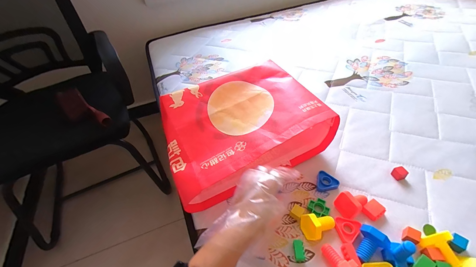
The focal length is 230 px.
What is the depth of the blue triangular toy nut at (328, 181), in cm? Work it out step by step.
Opposite edges: (316, 182), (339, 182)
Real size ≈ 5.0 cm
Apparent size = 339 - 316 = 23 px
Distance from the camera = focal length · real size / apparent size = 230 · 5.0 / 23 = 50.0 cm
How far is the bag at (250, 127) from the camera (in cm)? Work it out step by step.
Opposite edges: (170, 170), (338, 114)
Real size ≈ 41.3 cm
Apparent size = √((338 - 170)² + (170 - 114)²) = 177 px
Distance from the camera = focal length · real size / apparent size = 230 · 41.3 / 177 = 53.7 cm
